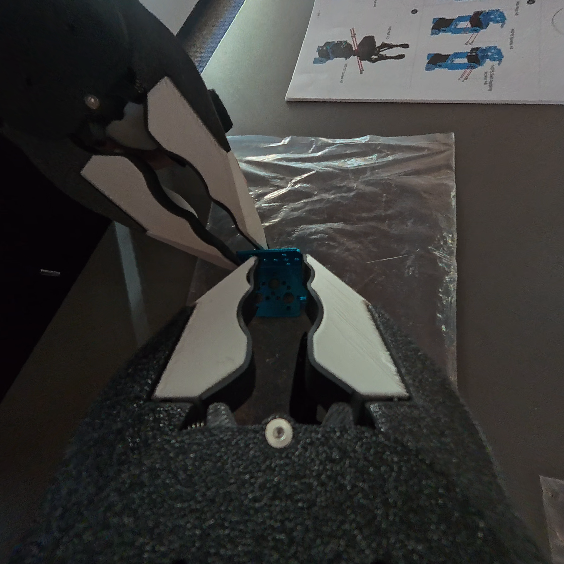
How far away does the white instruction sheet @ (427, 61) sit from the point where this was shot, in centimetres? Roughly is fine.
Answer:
19
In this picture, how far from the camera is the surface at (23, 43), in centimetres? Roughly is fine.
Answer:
10
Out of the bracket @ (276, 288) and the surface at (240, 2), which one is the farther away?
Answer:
surface at (240, 2)
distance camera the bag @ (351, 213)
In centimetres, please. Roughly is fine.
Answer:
17
